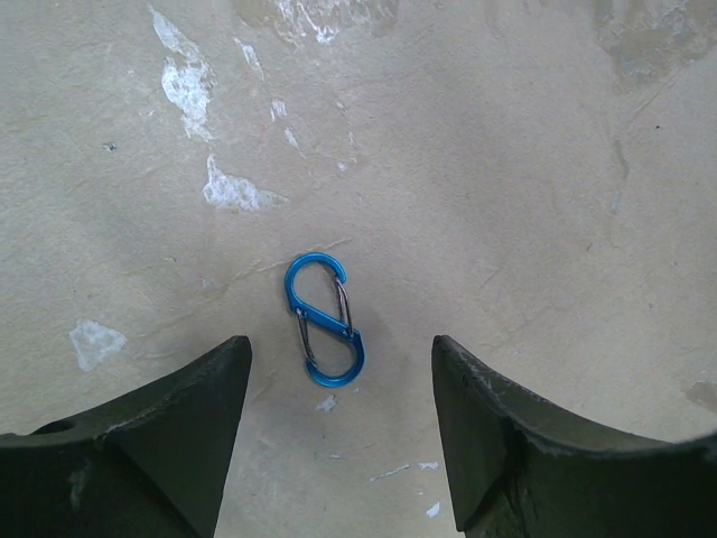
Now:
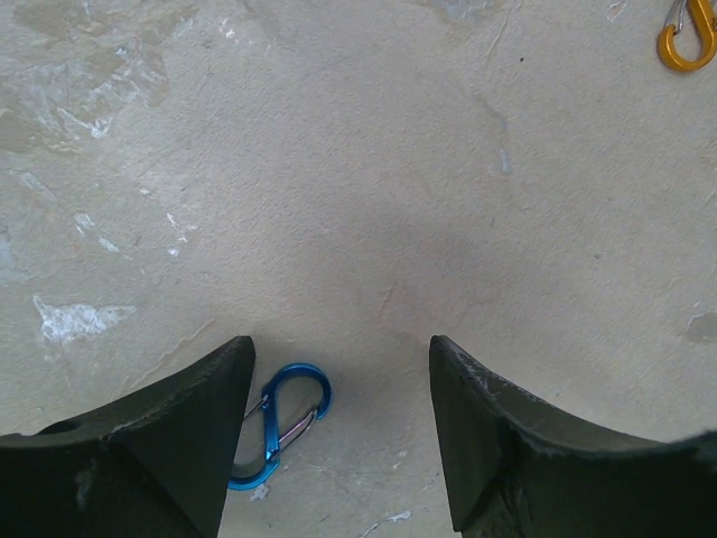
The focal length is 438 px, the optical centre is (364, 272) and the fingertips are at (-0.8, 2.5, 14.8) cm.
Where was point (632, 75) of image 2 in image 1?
out of view
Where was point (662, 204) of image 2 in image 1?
[708, 283]
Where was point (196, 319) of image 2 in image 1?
[336, 233]
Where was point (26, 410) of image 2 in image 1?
[159, 256]
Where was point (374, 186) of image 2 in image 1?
[517, 180]
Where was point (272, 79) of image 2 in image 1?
[476, 57]
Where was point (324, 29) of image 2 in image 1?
[529, 36]
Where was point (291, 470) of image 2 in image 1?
[359, 394]
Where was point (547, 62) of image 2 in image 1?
[673, 137]
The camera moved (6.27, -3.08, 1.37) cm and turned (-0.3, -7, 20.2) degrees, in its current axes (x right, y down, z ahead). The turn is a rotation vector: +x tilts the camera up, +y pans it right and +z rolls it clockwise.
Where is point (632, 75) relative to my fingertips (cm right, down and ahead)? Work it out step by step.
Match in image 1: out of view, so can't triangulate
Depth by eye ≈ 16.8 cm
Right of the camera ≈ 10.5 cm
Down from the camera ≈ -7.7 cm
From the fingertips = (right, down, depth) − fingertips = (10.5, -7.7, 16.8) − (-0.8, 2.5, 14.8) = (11.3, -10.2, 2.0) cm
Between the fingers? no
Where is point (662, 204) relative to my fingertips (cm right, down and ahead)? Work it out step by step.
Match in image 1: (708, 283)
Lens distortion: small
Corrected for the turn = (708, 283) rotated by (0.3, 7, -20.2) degrees = (783, 139)
Shift in x = 783 − 662 = 121 px
Pixels from centre = 783 − 364 = 419 px
Depth = (focal length × move right − pixels from centre × move ahead) / shift = (438 × 6.27 − 419 × 1.37) / 121 = (2746.26 − 574.03) / 121 = 2172.23 / 121 = 18.0 cm
Right of the camera ≈ 12.5 cm
Down from the camera ≈ -2.8 cm
From the fingertips = (right, down, depth) − fingertips = (12.5, -2.8, 18.0) − (-0.8, 2.5, 14.8) = (13.3, -5.3, 3.2) cm
Between the fingers? no
